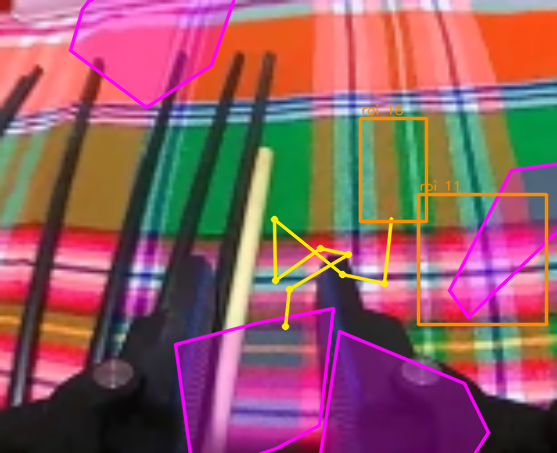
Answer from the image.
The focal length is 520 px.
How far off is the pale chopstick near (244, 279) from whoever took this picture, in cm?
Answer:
14.3
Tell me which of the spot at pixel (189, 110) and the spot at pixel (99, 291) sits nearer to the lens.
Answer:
spot at pixel (99, 291)
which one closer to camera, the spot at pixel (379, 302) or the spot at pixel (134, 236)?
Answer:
spot at pixel (379, 302)
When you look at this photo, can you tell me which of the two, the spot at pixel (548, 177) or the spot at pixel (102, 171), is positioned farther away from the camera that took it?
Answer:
spot at pixel (102, 171)
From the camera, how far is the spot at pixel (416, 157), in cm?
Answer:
15.6
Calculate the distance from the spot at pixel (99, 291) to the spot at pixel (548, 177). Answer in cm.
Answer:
13.8
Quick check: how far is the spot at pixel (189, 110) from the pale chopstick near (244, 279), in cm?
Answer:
7.1
